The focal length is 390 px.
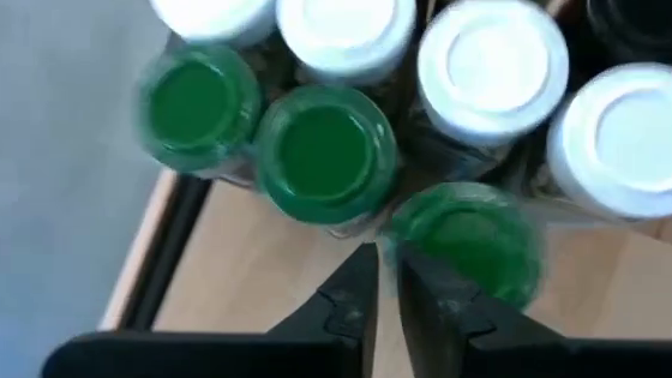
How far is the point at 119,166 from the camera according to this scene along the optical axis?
1164 millimetres

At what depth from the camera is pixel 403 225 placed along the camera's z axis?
0.116 metres

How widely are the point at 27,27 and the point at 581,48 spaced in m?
1.625

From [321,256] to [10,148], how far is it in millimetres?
1418

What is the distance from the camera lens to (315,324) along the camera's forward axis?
0.201 feet

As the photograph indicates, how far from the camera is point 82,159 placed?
118.2 centimetres

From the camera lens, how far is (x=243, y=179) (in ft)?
0.489

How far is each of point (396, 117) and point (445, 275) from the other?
0.265ft

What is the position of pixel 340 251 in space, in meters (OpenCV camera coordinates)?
(0.003, 0.036, 0.224)

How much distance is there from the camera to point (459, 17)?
0.118m

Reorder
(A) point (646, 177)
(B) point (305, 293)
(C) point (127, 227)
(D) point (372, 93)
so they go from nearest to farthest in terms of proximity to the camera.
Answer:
(A) point (646, 177) < (D) point (372, 93) < (B) point (305, 293) < (C) point (127, 227)

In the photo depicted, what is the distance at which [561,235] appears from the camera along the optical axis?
0.249 m

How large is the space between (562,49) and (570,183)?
40 mm

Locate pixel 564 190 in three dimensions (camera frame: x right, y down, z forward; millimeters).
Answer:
(72, 0, 119)

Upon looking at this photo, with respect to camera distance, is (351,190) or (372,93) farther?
(372,93)

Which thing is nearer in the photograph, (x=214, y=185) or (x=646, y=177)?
(x=646, y=177)

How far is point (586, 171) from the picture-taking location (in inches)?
4.30
